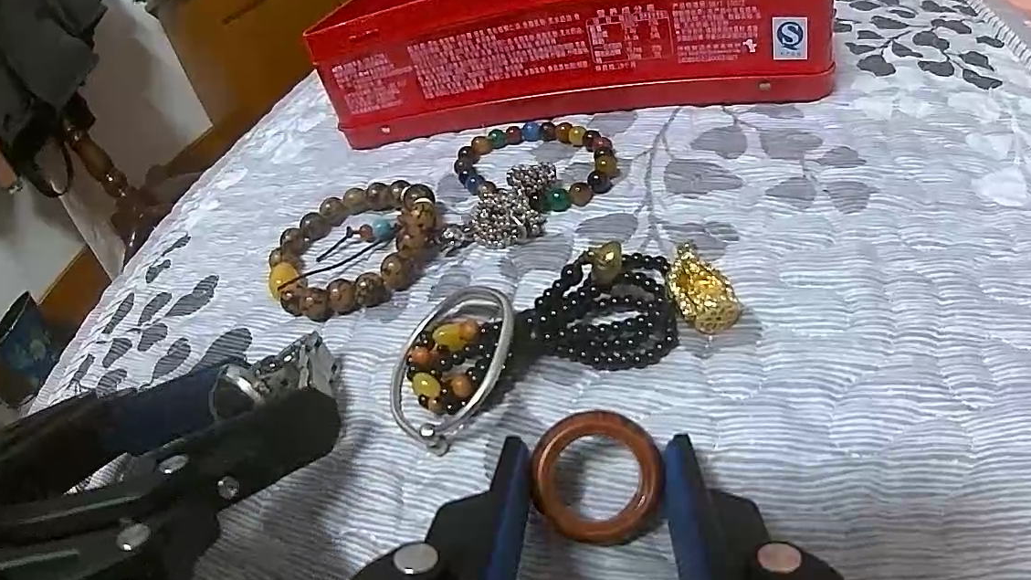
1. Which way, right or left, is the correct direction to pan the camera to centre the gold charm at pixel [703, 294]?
Right.
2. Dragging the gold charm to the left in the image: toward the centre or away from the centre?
Toward the centre.
